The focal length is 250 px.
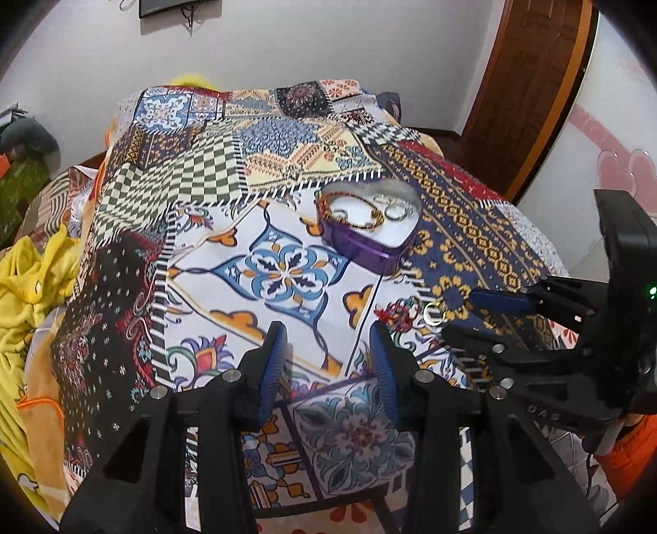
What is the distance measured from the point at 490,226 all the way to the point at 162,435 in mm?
331

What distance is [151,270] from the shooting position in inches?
6.26

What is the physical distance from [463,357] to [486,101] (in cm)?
216.3

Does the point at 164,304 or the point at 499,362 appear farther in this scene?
the point at 164,304

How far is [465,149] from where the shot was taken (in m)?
1.811

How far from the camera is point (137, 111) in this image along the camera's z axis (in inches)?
13.69

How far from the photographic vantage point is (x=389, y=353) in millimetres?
95

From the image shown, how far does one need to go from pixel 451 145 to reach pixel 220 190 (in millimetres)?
2195

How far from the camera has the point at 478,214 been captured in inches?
10.57

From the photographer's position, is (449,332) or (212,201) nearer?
(449,332)

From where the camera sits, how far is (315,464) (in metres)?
0.109

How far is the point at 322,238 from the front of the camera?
23.8cm

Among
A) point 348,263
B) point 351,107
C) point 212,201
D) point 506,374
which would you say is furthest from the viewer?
point 351,107

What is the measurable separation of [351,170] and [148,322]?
0.271 m

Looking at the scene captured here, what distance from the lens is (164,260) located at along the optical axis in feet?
0.542

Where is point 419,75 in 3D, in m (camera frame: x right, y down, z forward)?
(0.635, -1.333, 1.332)

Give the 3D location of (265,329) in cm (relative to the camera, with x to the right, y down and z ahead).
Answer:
(-4.0, 4.1, 15.1)
